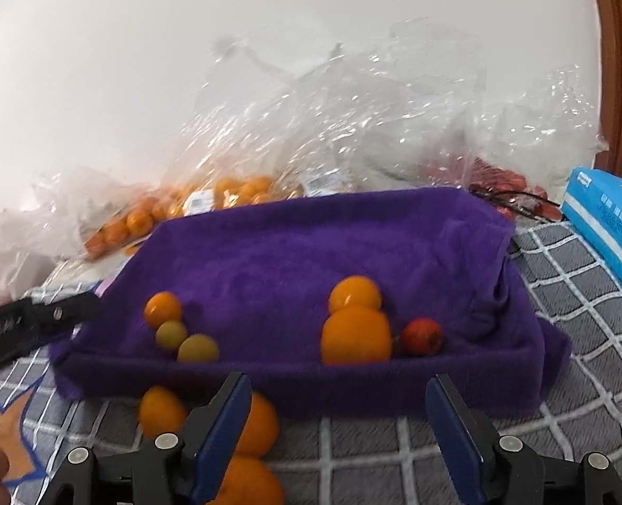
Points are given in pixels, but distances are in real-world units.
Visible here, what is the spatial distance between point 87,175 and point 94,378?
0.294 metres

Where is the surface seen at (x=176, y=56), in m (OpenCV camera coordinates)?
(-0.205, -0.299, 0.389)

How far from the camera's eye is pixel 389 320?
0.208m

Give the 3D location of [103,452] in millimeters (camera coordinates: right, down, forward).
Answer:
(-146, 127, 153)

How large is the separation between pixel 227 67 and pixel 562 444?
44.4 cm

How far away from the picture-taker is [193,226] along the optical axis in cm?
34.0

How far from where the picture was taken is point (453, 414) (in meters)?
0.078

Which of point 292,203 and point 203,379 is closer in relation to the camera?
point 203,379

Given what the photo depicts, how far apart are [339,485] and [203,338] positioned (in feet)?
0.411

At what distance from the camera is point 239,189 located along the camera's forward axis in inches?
15.18

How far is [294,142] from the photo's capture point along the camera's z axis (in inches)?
14.90

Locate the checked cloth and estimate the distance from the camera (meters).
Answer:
[595,437], 0.099 meters

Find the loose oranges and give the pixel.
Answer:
[244, 502]

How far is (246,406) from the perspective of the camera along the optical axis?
0.332 ft

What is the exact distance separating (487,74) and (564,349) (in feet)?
1.329

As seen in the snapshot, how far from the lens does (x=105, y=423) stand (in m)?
0.175

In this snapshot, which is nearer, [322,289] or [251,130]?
[322,289]

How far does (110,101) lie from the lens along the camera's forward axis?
0.423 meters
